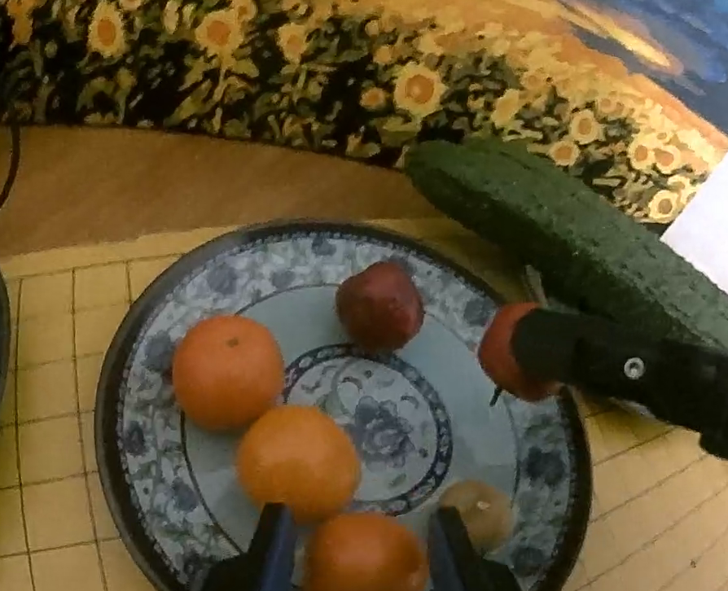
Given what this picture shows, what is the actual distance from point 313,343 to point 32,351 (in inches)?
4.20

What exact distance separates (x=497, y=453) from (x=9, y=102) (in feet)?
1.066

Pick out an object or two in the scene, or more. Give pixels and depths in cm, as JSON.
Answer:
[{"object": "yellow grid mat", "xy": [50, 291], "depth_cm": 17.2}, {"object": "large patterned plate", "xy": [540, 478], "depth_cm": 16.9}, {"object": "orange", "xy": [366, 568], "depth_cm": 10.7}, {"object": "small brown fruit", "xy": [478, 511], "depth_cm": 13.5}]

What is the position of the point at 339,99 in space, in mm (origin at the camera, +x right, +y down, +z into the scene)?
(-13, -110, 262)

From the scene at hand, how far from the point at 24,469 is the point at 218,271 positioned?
3.93 inches

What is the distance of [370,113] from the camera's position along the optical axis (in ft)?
0.885

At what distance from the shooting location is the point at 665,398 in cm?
9.2

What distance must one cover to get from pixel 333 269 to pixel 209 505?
0.356 ft

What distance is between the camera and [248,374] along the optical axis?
0.447ft

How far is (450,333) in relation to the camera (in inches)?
8.17

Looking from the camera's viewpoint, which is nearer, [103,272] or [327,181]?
[103,272]

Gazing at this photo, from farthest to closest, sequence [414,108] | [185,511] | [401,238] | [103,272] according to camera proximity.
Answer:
[414,108]
[401,238]
[103,272]
[185,511]

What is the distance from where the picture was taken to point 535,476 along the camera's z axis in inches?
6.70

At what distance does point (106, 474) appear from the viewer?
0.381ft

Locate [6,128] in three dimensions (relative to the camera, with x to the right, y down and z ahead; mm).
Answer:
(-216, -116, 240)

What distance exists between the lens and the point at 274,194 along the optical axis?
0.827 ft

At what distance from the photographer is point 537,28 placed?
0.230 meters

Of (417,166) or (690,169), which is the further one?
(690,169)
